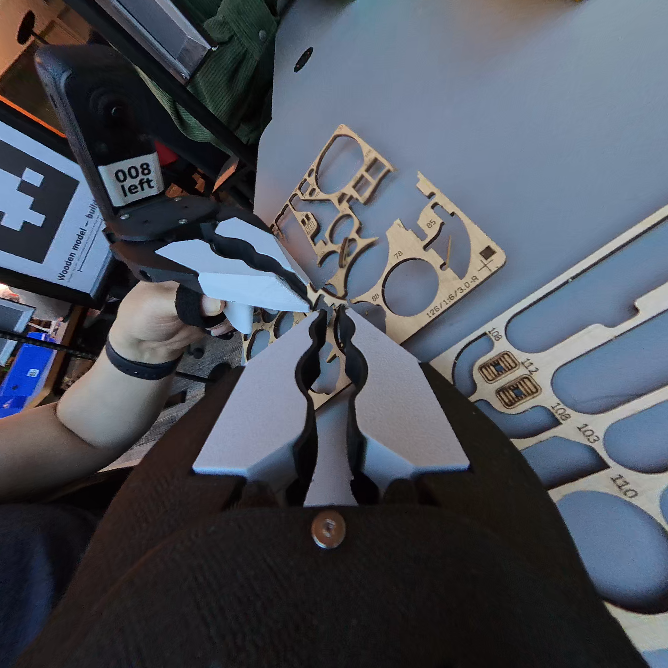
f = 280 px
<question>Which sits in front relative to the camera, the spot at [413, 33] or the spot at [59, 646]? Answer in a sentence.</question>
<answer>The spot at [59, 646] is nearer.</answer>
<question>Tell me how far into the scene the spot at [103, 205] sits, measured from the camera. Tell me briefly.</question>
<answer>About 19.6 cm.</answer>
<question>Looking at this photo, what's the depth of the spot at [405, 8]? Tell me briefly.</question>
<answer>Close to 23.8 cm.</answer>
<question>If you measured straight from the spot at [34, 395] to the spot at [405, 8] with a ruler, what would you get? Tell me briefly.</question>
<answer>197.4 cm or so.</answer>
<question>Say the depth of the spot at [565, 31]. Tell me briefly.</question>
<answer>Depth: 13.4 cm.</answer>
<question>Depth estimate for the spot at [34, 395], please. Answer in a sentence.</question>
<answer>Its depth is about 136.2 cm.</answer>
